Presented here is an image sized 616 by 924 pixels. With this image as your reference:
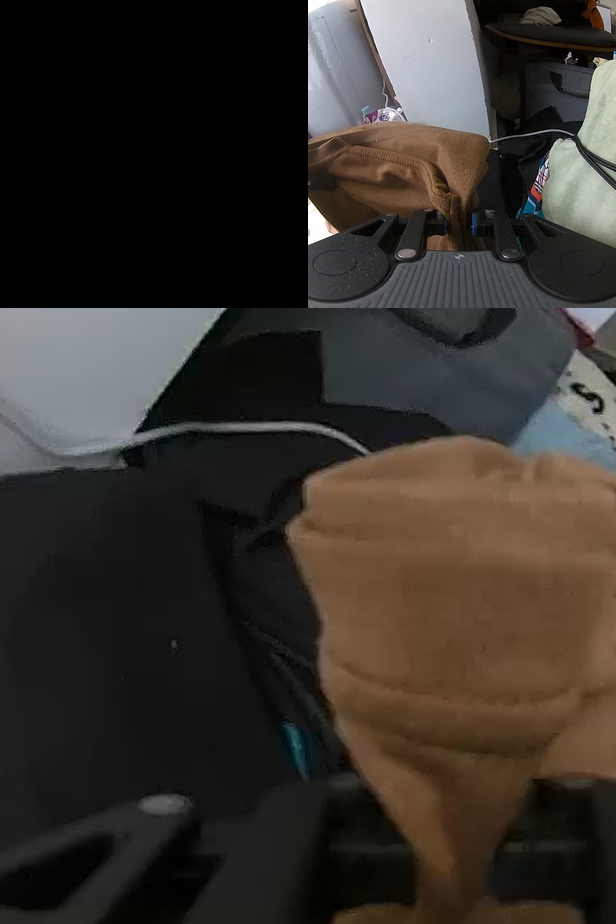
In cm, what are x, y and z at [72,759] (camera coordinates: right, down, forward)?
(-10.7, 6.4, 36.9)

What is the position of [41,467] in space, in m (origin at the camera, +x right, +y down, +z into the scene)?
(-0.161, -0.085, 0.486)

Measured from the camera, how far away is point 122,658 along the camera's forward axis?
1.351ft

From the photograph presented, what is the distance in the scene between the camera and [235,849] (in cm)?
9.0

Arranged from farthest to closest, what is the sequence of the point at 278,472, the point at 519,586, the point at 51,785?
1. the point at 278,472
2. the point at 51,785
3. the point at 519,586

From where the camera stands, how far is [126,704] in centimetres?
40.1

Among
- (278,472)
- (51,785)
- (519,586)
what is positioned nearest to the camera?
(519,586)

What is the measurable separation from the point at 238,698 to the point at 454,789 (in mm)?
350

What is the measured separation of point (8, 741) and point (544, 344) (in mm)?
639

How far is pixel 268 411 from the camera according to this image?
65.4cm

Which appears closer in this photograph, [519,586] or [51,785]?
[519,586]

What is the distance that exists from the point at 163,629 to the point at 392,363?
39.4cm

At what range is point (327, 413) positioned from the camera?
68.8cm

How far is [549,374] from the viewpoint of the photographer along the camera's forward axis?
0.796 meters

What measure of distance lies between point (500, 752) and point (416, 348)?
672 mm

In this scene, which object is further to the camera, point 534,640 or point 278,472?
point 278,472

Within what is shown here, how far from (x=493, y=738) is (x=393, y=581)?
0.074 feet

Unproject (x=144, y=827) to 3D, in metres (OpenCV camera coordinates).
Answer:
(-0.018, 0.023, 0.091)

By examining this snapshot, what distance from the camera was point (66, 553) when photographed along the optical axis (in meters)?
0.422

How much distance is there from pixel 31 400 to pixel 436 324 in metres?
0.404

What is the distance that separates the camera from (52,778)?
0.360m

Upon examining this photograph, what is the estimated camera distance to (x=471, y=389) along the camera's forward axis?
0.770 m
